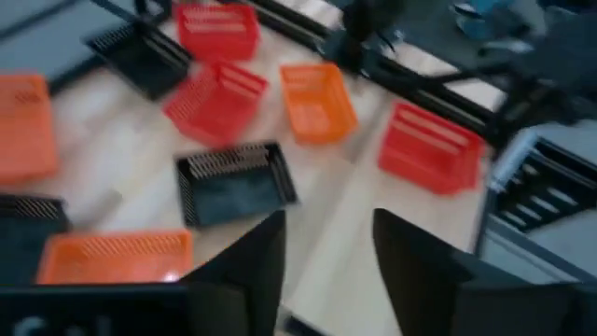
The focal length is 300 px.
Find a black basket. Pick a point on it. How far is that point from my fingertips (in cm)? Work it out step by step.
Where the fingertips would meet: pixel (329, 223), depth ≈ 11.0 cm
Black basket: pixel (235, 181), depth ≈ 48.4 cm
Ahead = object depth - fingertip depth = 48.4 - 11.0 = 37.4 cm
Right of the fingertips ≈ -11.5 cm
Down from the fingertips ≈ -0.2 cm
Straight-line distance = √(ahead² + right² + down²) = √(37.4² + (-11.5)² + (-0.2)²) = 39.1 cm
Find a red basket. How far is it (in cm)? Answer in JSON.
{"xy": [432, 149], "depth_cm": 53.3}
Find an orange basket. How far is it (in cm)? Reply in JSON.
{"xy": [322, 116], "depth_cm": 58.1}
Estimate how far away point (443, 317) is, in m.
0.063
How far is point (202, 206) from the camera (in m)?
0.455
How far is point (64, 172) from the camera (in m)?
0.443
